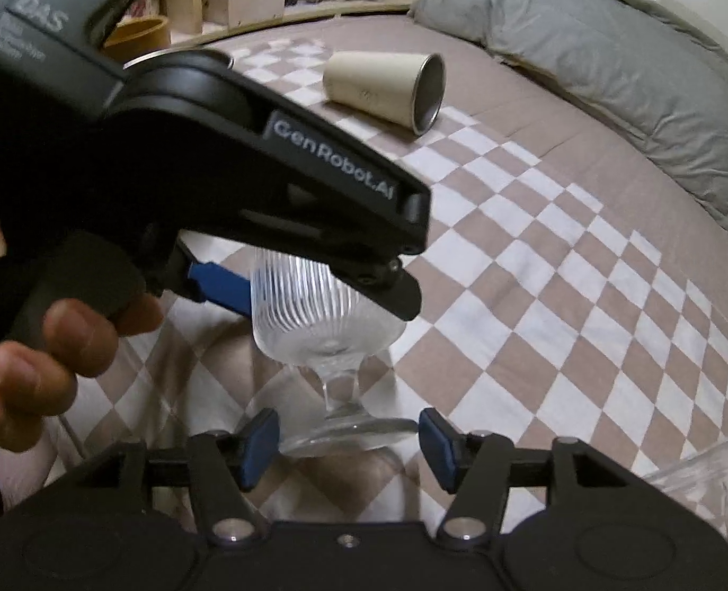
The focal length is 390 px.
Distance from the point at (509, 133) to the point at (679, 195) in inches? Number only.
16.9

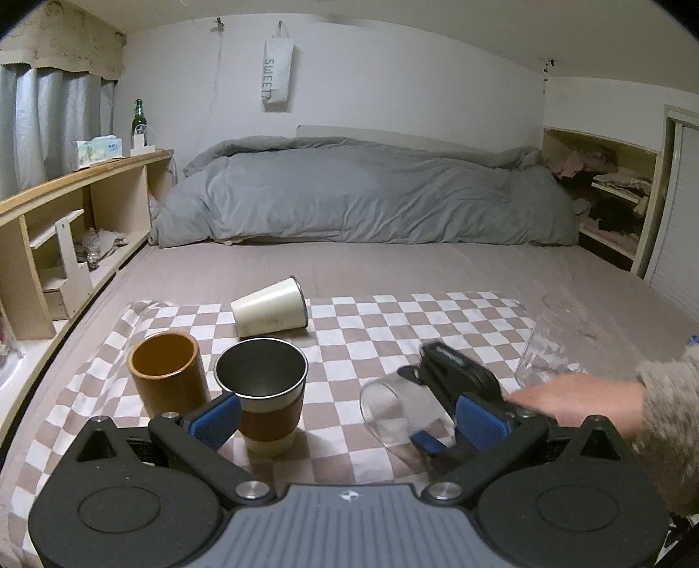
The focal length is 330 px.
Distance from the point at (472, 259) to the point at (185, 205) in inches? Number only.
39.7

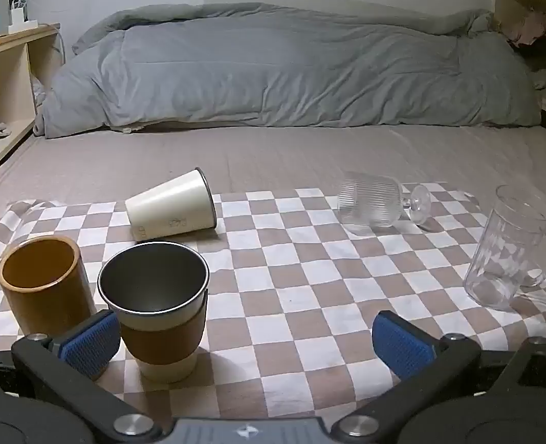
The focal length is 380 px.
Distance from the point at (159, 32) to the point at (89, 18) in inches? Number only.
14.1

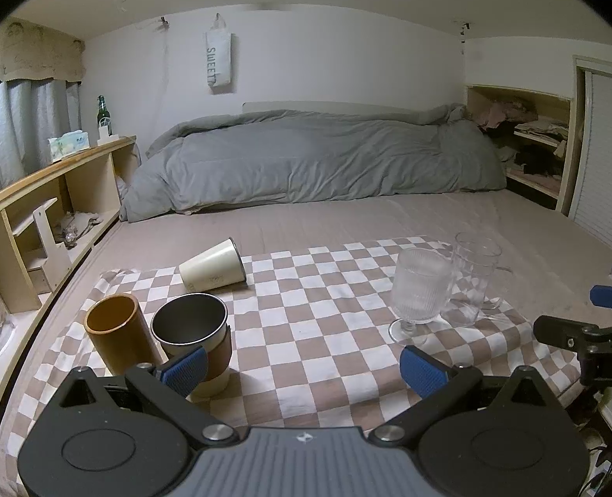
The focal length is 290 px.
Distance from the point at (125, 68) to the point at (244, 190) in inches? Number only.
38.4

